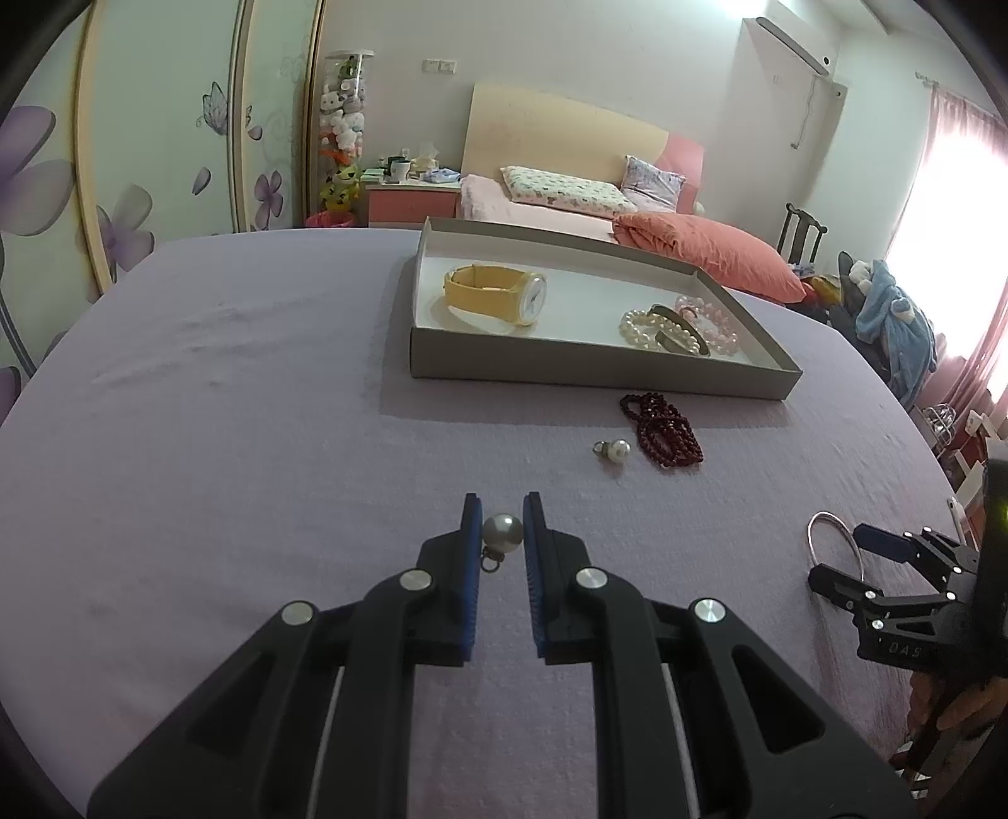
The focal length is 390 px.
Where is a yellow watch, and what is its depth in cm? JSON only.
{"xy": [495, 293], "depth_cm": 25.5}
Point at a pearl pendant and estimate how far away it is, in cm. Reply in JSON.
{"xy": [501, 533], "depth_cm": 11.6}
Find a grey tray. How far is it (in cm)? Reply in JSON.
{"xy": [605, 372], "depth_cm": 23.7}
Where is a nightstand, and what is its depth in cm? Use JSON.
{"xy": [410, 195], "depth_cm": 161.6}
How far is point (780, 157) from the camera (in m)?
1.834
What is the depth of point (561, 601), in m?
0.070
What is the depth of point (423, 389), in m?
0.219
